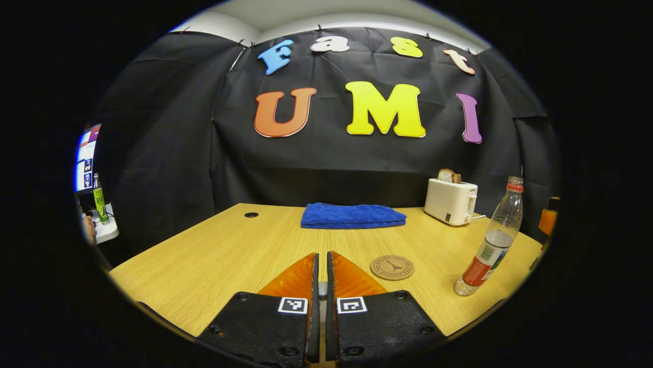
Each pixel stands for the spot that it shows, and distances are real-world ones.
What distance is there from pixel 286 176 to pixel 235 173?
0.274 m

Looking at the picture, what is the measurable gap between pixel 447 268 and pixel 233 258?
17.11 inches

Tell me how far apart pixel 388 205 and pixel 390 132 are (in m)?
0.335

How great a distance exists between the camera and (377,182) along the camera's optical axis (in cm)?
61.2

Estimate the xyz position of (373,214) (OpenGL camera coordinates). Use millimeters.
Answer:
(152, -94, -491)

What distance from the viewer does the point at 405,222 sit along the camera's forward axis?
0.458 meters

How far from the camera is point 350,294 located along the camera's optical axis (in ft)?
0.268

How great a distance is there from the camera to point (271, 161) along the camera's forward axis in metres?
0.654

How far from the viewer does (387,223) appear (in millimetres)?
456

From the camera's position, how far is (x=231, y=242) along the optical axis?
1.103 feet

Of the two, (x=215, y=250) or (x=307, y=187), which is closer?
(x=215, y=250)

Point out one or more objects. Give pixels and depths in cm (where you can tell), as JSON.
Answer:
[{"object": "teapot lid", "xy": [321, 290], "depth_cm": 8.9}, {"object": "bottle", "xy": [490, 240]}]

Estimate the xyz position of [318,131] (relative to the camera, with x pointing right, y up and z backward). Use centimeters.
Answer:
(-2.7, 26.6, -62.8)

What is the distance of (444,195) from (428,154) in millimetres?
217

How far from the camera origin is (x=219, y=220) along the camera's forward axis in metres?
0.467

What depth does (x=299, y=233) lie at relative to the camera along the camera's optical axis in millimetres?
425

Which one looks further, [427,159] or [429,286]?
[427,159]

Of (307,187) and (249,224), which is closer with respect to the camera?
(249,224)
